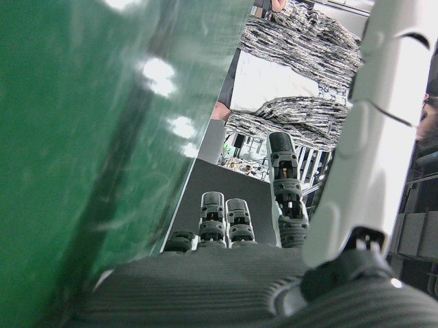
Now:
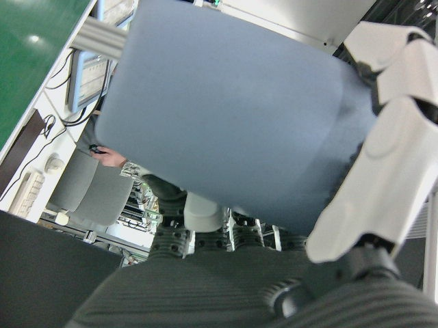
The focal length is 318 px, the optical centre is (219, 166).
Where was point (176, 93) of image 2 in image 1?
out of view
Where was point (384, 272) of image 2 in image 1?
on the gripper
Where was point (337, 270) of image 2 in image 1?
on the gripper
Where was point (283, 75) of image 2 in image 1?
out of view
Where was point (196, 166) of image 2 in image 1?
out of view
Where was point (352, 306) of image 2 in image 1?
on the gripper
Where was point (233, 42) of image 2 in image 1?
out of view
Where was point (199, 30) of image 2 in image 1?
out of view
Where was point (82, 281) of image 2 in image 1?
hidden
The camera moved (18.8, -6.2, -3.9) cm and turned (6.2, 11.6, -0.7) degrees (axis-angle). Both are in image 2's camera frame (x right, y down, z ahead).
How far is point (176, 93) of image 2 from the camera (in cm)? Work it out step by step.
In image 1: out of view, so can't triangulate
Depth: about 11.1 cm
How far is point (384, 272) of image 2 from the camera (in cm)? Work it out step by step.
In image 1: it moves with the camera, so can't triangulate
Depth: about 7.8 cm
